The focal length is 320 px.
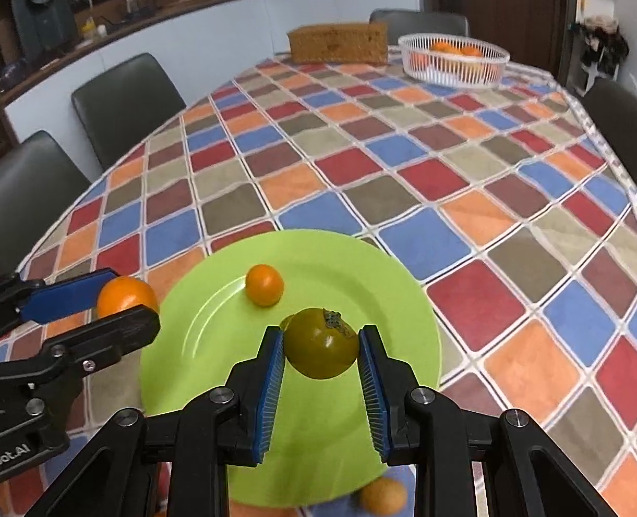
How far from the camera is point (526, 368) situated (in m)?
0.194

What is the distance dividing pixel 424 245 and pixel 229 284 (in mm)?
178

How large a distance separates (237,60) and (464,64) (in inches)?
50.41

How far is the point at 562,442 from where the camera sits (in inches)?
5.89

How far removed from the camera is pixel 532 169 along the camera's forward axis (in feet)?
1.147

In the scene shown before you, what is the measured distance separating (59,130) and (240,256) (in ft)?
3.068

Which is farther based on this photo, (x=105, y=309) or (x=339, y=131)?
(x=339, y=131)

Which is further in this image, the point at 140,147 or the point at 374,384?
the point at 140,147

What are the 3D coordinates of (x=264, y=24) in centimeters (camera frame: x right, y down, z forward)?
(-31.8, -134.4, 148.0)

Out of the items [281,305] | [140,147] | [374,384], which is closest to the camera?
[374,384]

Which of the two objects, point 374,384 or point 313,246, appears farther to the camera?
point 313,246

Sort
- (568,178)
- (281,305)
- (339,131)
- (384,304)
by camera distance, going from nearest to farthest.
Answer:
1. (384,304)
2. (281,305)
3. (568,178)
4. (339,131)

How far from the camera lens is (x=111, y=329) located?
106mm

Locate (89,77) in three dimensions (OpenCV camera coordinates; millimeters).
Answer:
(-760, -587, 733)

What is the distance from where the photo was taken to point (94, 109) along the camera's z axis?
0.744 m

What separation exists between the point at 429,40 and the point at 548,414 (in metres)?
0.832

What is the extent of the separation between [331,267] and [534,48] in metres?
2.298

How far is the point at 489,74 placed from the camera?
0.534m

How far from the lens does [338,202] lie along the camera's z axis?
339 millimetres

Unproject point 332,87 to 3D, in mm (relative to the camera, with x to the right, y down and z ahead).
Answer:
(27, -350, 593)

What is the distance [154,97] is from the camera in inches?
35.71

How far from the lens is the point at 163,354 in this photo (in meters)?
0.221

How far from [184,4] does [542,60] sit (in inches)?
87.53
